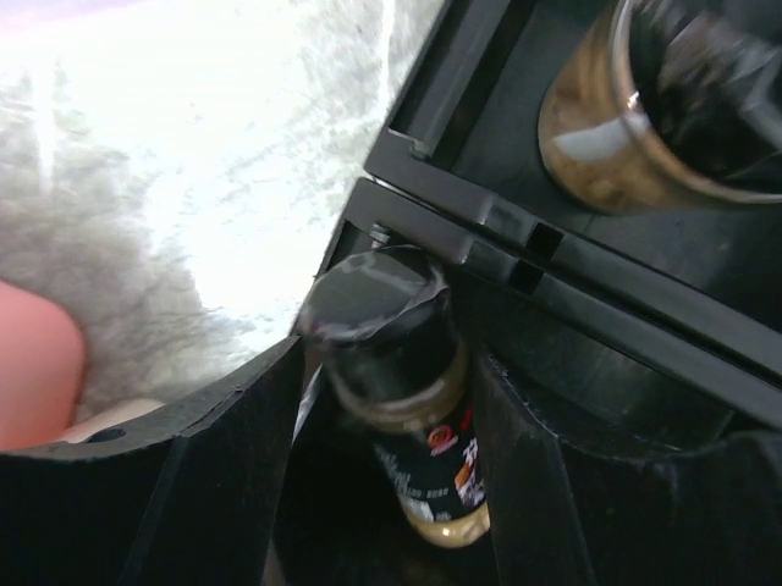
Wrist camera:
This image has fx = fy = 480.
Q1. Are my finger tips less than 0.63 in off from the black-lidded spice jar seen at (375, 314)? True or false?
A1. False.

